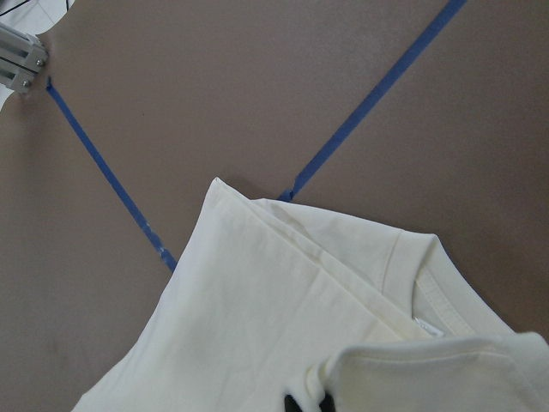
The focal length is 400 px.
Measured from the camera, the point at 242,287 is 32.7 cm away.
Looking through the camera, the point at 515,72 is about 25.9 cm away.
The camera depth at the point at 104,81 is 45.1 cm.
In the comparison between the point at 446,102 and the point at 140,21, the closer to the camera is the point at 446,102.
The Euclidean distance from the point at 104,81 to the point at 446,102 measures 36.6 cm.
